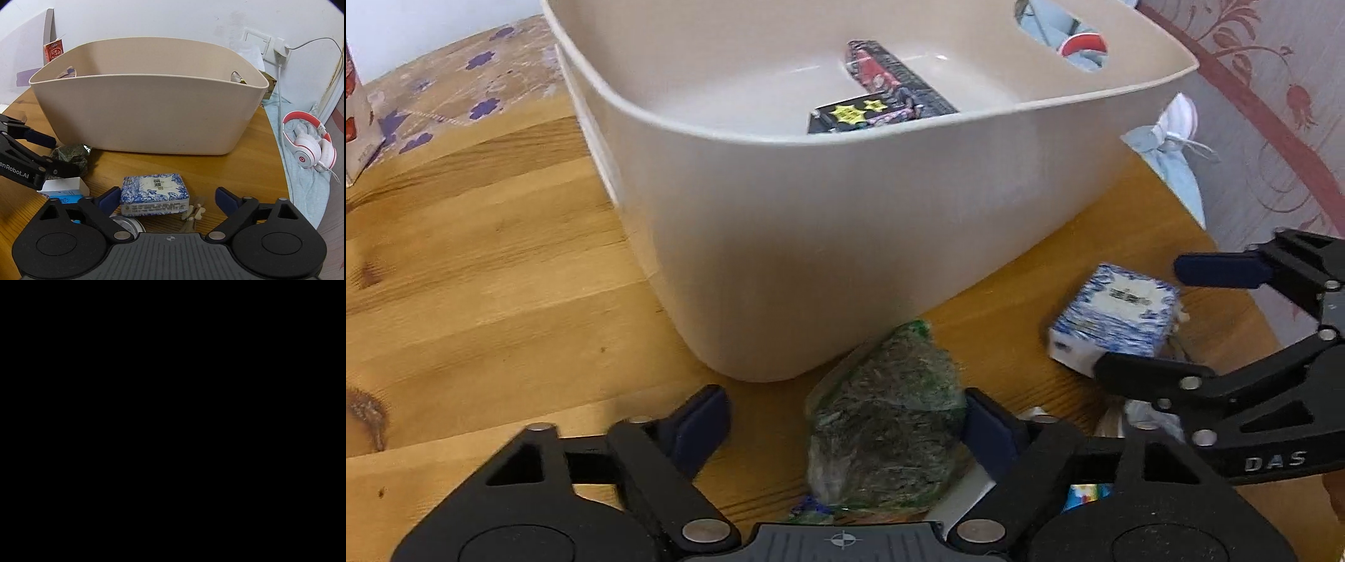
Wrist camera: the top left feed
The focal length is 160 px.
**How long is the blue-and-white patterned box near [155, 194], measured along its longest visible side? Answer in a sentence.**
I'd put the blue-and-white patterned box near [155, 194] at 5.7 cm.

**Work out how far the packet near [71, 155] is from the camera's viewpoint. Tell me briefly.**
16.5 cm from the camera.

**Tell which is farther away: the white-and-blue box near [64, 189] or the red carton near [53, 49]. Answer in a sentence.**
The red carton is farther.

